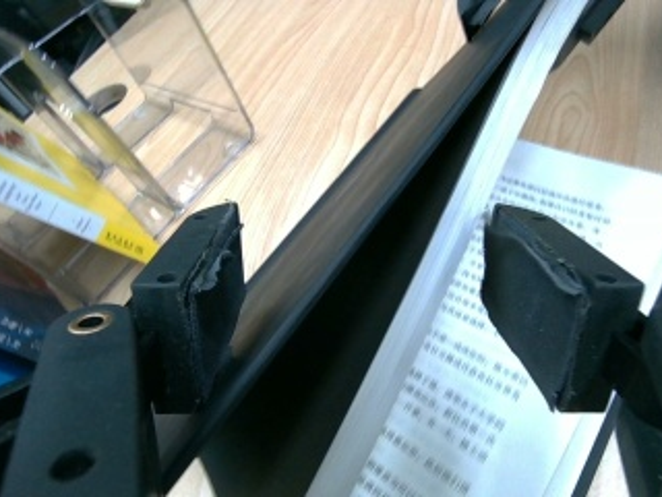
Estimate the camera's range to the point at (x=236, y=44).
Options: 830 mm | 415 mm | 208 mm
415 mm
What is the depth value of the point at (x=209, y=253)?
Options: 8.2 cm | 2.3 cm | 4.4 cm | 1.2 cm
8.2 cm
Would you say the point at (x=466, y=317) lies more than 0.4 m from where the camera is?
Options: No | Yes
No
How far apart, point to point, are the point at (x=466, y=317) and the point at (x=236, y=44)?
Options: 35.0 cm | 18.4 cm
35.0 cm
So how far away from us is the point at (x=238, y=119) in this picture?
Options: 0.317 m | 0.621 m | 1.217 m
0.317 m
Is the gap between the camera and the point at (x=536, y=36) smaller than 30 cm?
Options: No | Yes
Yes
